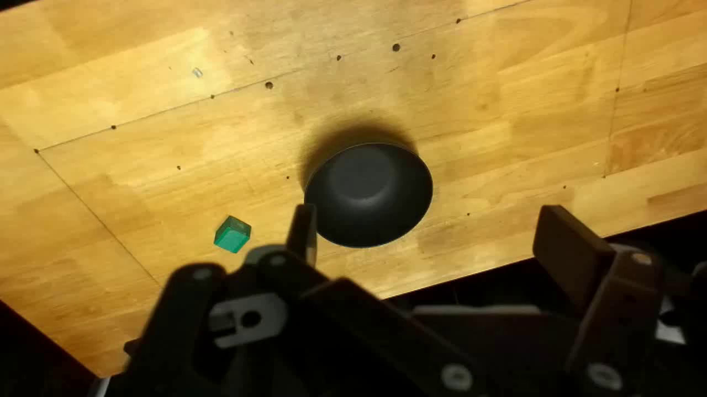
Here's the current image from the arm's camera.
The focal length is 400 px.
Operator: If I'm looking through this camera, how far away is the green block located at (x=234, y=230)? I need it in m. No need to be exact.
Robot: Close to 0.58 meters.
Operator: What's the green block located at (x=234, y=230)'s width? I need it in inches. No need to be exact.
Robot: It measures about 2 inches.
